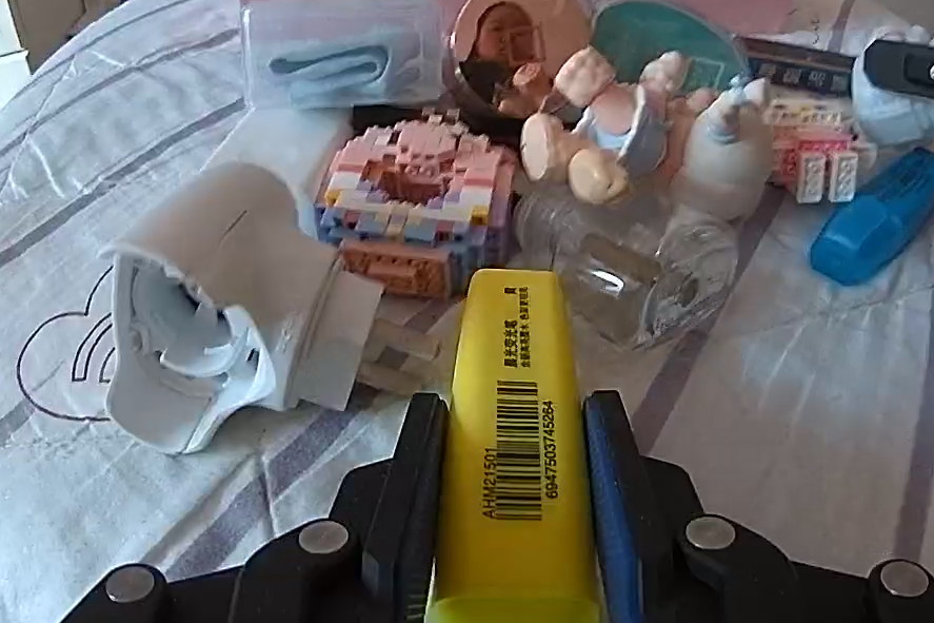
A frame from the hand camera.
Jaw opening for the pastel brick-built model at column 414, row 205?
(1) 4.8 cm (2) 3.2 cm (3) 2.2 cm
(1) 4.8 cm
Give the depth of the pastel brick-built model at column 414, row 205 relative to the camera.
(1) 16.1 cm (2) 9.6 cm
(1) 16.1 cm
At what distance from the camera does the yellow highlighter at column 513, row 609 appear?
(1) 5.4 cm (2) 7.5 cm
(2) 7.5 cm
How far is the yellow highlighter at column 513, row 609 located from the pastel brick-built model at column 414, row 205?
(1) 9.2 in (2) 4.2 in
(2) 4.2 in
